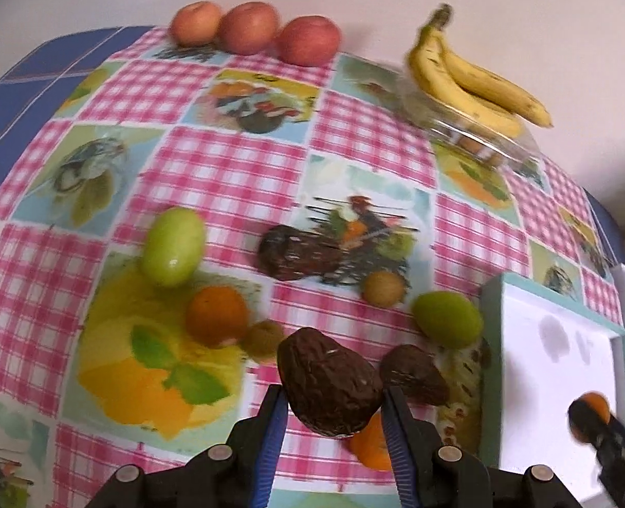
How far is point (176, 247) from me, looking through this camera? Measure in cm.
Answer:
16.9 cm.
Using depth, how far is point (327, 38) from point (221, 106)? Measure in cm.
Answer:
16.4 cm.
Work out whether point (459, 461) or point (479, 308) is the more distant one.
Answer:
Point (479, 308).
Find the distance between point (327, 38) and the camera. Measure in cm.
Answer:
32.1 cm.
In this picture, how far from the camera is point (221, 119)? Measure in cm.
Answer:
26.8 cm.
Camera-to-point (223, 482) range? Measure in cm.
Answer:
5.9 cm.
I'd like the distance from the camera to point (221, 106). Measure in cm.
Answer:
27.5 cm.
